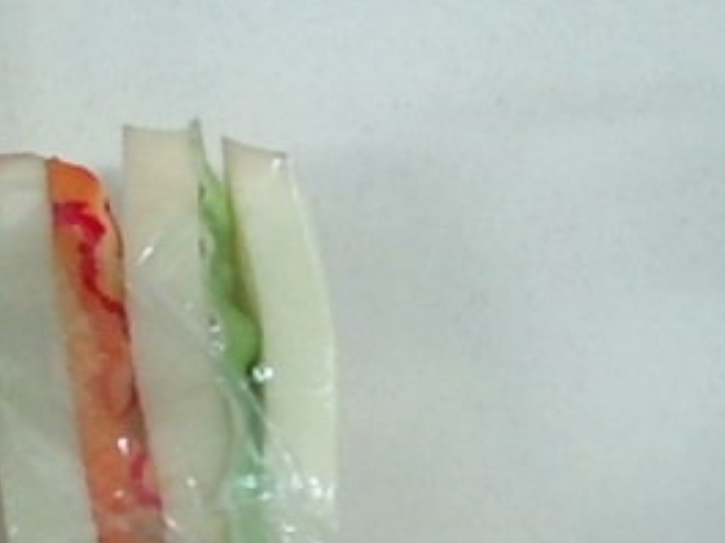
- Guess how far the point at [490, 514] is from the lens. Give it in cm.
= 24.1
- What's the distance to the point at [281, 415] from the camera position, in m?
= 0.140
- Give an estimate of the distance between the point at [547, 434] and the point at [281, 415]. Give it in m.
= 0.116
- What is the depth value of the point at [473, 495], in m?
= 0.240
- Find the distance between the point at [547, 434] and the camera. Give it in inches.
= 9.5
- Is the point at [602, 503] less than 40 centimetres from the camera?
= Yes.
